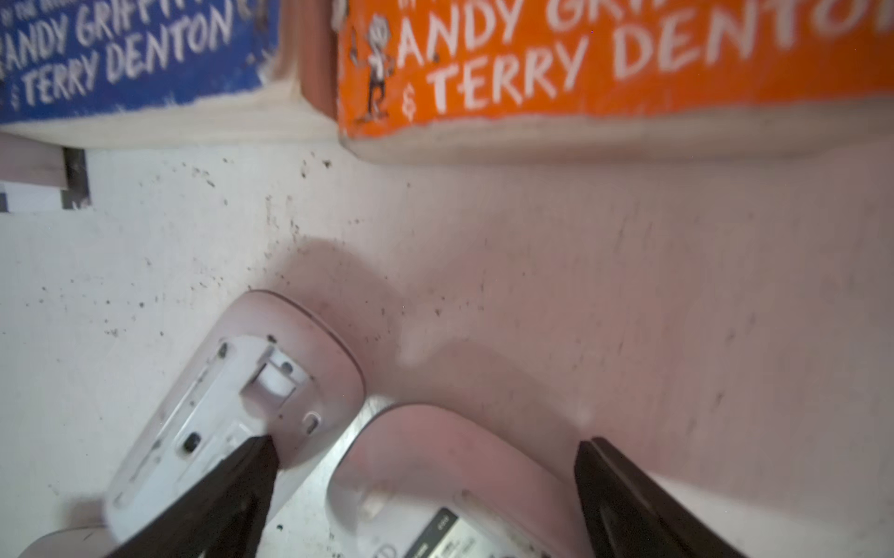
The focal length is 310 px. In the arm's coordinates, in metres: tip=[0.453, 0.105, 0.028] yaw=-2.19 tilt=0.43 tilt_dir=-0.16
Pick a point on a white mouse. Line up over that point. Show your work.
White mouse: pixel (459, 466)
Spot straight below the gripper: (434, 456)
Gap right in the picture ≈ 0.009 m
Gap up in the picture ≈ 0.001 m
Picture right, in the arm's axes = (cos(yaw), sin(yaw)) = (cos(-2.19), sin(-2.19)) = (-0.580, -0.814)
Picture up, in the arm's axes = (-sin(yaw), cos(yaw)) = (0.814, -0.580)
Move = gap right × picture right + gap up × picture up = 0.009 × (-0.580, -0.814) + 0.001 × (0.814, -0.580) = (-0.004, -0.008) m
Target = tip + move = (0.453, 0.105) + (-0.004, -0.008) = (0.449, 0.097) m
Distance to move = √((-0.004)² + (-0.008)²) = 0.009 m
Already lined up (within 0.02 m)? 0.009 < 0.02, so yes
